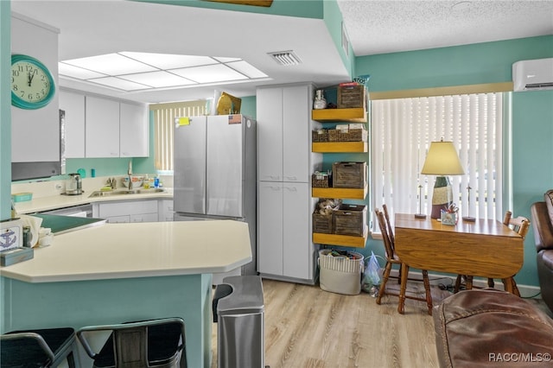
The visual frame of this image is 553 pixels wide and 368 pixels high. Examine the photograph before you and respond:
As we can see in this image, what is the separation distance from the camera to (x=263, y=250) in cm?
357

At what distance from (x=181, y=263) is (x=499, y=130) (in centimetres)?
335

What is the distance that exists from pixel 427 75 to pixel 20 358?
3899 millimetres

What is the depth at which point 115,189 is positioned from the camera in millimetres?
4496

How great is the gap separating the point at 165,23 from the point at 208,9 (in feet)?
1.18

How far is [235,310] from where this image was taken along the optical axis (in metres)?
1.57

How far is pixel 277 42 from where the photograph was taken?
2213 millimetres

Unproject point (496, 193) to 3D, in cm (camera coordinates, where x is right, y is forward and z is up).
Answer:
(226, 321, -10)

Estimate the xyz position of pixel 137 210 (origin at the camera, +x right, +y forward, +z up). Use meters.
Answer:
(-1.75, 3.93, -0.33)

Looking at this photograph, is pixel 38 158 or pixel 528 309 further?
pixel 38 158

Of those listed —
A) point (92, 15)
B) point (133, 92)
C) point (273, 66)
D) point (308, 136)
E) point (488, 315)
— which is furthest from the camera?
point (133, 92)

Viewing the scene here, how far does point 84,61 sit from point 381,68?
304 centimetres

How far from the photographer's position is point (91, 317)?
1390mm

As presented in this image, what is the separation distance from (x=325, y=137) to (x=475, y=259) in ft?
5.75

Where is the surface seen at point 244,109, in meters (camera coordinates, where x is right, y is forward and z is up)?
(-0.43, 4.16, 1.00)

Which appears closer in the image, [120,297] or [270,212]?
[120,297]

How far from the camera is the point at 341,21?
2.57 metres

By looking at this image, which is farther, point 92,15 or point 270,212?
point 270,212

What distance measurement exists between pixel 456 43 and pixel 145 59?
3.10 m

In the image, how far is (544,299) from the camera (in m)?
2.66

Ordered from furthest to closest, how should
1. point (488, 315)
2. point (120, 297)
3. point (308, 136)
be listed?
point (308, 136) > point (120, 297) > point (488, 315)

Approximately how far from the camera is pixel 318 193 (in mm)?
3371

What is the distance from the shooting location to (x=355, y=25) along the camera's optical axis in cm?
286
